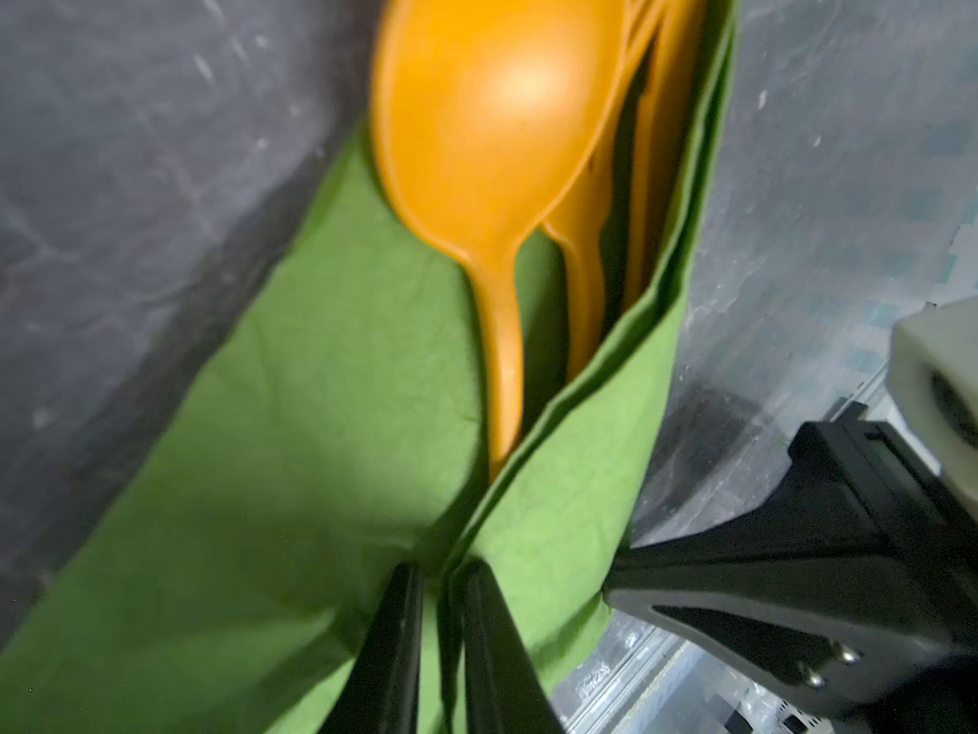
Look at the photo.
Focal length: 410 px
What's the straight-line gap from fingertip to the spoon @ (496, 76) (cm)? 9.5 centimetres away.
